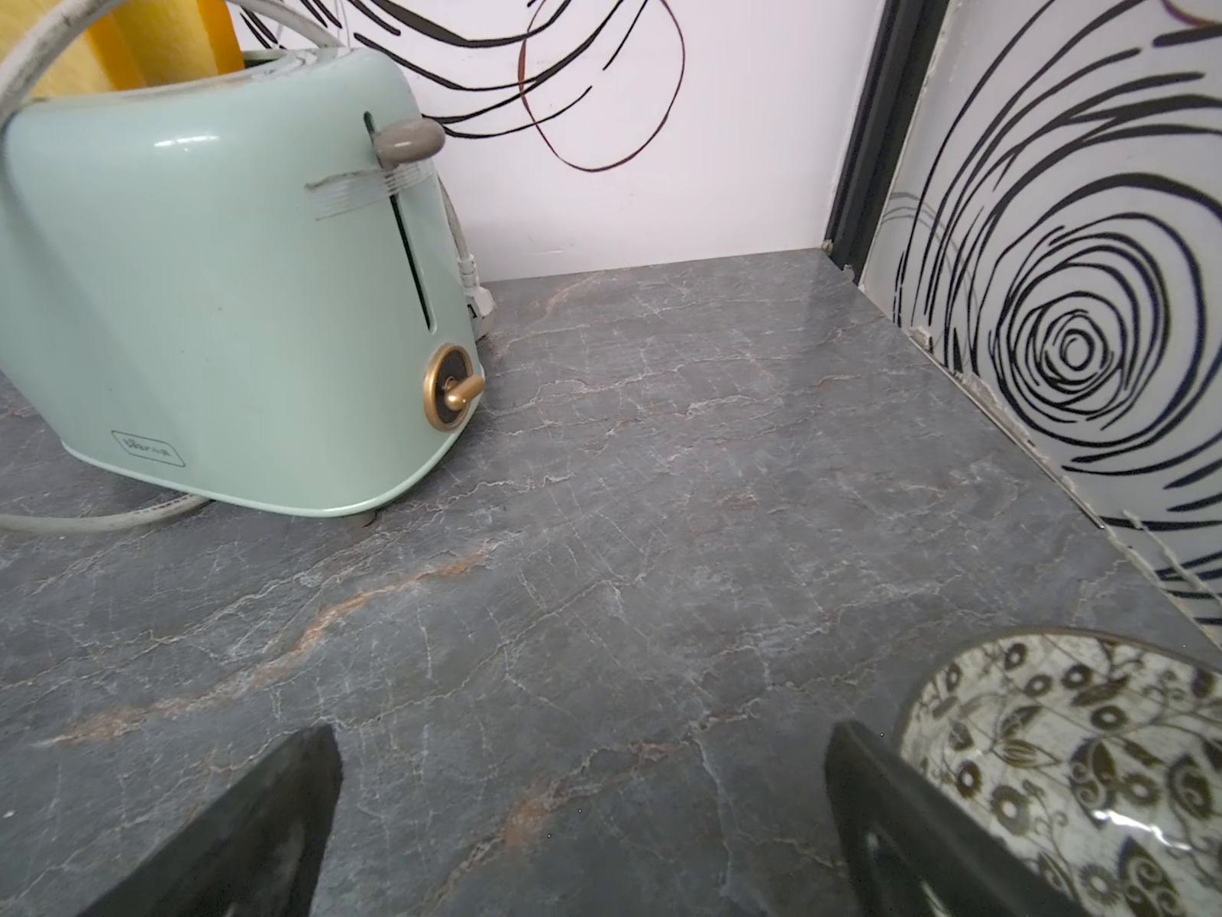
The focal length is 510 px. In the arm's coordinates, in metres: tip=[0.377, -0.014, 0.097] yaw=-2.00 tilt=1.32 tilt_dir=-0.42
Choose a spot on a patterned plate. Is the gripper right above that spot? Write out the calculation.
Patterned plate: pixel (1100, 776)
Going straight down, the gripper lands at: (599, 880)
Error right in the picture ≈ 0.137 m
Error up in the picture ≈ 0.015 m
Picture right, in the arm's axes = (cos(yaw), sin(yaw)) = (cos(-2.00), sin(-2.00)) = (-0.416, -0.909)
Picture up, in the arm's axes = (-sin(yaw), cos(yaw)) = (0.909, -0.416)
Move = error right · picture right + error up · picture up = 0.137 · (-0.416, -0.909) + 0.015 · (0.909, -0.416) = (-0.043, -0.131) m
Goal = tip + move = (0.377, -0.014) + (-0.043, -0.131) = (0.334, -0.145) m
Distance to move = √((-0.043)² + (-0.131)²) = 0.138 m
Lined up (within 0.02 m)? 0.138 ≥ 0.02, so no
